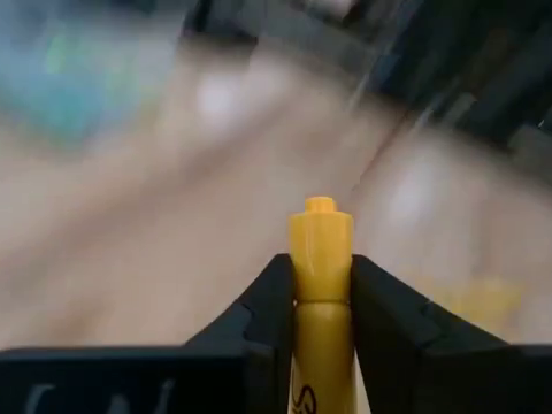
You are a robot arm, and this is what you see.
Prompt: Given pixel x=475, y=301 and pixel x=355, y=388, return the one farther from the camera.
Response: pixel x=475, y=301

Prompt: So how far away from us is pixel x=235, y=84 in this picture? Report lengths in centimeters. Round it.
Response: 45

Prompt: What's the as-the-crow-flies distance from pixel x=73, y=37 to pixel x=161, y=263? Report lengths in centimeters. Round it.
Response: 31

